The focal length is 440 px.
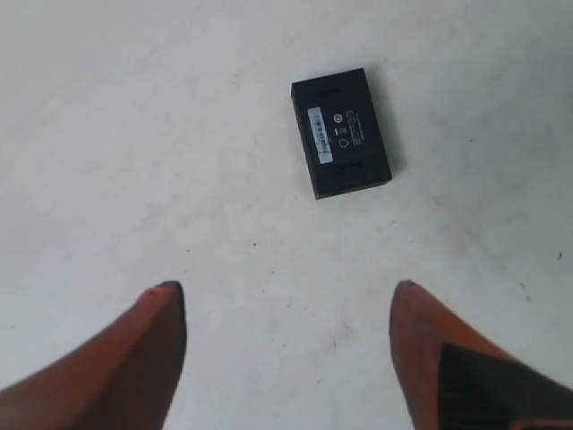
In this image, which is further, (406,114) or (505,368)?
(406,114)

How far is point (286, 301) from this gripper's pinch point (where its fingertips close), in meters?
0.19

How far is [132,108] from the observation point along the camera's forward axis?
0.33m

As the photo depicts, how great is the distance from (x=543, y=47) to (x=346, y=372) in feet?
0.93

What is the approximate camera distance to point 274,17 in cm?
34.1

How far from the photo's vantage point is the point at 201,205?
1.043 feet

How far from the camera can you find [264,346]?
0.996 ft

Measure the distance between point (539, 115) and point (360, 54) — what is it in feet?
0.46

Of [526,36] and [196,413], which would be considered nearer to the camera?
[196,413]

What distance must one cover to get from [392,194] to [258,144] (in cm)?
10.5

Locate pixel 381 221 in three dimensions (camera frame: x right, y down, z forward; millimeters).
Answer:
(69, 19, 318)

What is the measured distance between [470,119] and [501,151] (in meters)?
0.03

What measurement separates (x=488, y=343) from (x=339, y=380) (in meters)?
0.23

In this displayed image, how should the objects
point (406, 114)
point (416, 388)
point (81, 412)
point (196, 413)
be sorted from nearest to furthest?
point (81, 412) → point (416, 388) → point (196, 413) → point (406, 114)

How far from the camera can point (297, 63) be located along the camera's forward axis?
0.34m

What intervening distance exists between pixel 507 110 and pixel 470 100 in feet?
0.09

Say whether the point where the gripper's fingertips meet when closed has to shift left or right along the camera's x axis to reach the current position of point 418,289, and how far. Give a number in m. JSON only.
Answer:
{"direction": "right", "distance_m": 0.032}

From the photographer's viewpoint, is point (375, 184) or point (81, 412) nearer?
point (81, 412)

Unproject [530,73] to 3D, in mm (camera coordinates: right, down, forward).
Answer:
(185, -92, 337)

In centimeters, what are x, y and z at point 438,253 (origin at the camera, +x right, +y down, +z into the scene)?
(10.8, 4.2, 31.5)

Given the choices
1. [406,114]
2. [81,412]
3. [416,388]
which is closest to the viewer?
[81,412]

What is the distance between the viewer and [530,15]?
34.4 cm

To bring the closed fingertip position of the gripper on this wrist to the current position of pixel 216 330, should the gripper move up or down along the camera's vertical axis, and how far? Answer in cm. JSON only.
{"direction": "down", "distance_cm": 6.1}

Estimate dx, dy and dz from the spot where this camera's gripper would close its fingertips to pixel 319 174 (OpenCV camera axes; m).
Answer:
(0.021, -0.046, 0.180)

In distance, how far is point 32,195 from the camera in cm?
31.7

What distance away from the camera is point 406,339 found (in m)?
0.11

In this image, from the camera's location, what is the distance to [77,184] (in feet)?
1.05
